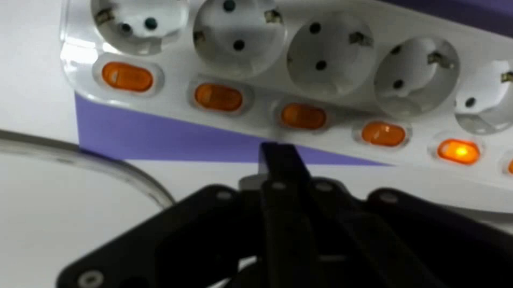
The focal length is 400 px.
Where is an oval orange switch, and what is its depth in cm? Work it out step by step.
Position in the image: (126, 77)
Edges: (102, 72), (152, 81)
Size in the image = √((152 − 102)² + (81 − 72)²) = 51 px
True size ≈ 2.2 cm
Distance from the camera = focal length × true size ÷ size in the image = 400 × 2.2 ÷ 51 = 17.3 cm
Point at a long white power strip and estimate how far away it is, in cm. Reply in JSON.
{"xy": [221, 44], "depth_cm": 18.4}
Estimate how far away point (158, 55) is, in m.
0.170
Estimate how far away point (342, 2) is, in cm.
16.4
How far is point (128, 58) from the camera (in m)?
0.169
